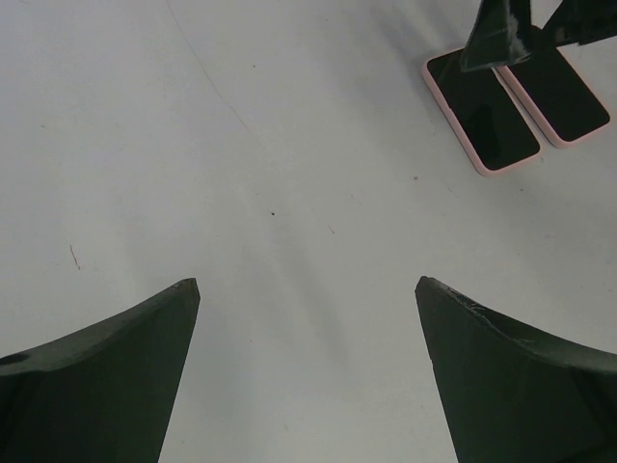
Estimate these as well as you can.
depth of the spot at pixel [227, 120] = 402 mm
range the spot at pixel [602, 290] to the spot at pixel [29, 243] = 560 mm
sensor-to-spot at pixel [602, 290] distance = 371 mm
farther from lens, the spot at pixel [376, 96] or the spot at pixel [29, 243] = The spot at pixel [376, 96]
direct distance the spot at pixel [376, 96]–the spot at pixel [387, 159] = 77 mm
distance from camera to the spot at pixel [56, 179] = 374 mm
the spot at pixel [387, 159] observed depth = 398 mm
